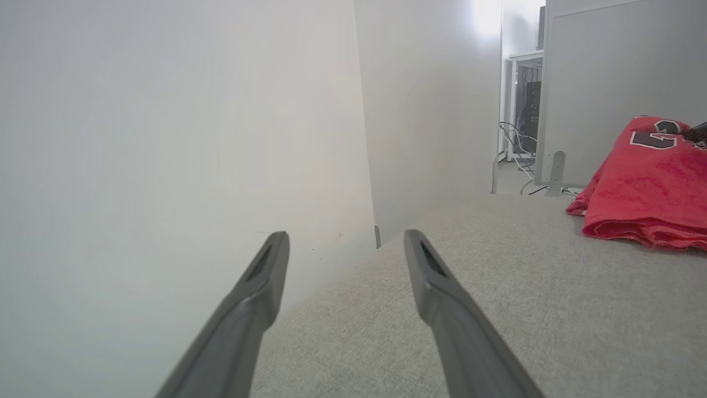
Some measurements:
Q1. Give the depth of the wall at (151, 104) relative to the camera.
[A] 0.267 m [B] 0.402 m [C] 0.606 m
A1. [A]

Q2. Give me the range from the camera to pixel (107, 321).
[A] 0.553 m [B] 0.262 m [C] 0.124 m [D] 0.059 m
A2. [B]

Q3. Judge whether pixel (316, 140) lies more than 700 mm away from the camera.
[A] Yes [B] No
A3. [B]

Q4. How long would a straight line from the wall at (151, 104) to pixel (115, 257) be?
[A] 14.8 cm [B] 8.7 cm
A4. [A]

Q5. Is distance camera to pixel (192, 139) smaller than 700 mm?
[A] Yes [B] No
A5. [A]

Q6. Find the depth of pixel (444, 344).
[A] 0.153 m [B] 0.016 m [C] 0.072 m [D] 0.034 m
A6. [C]

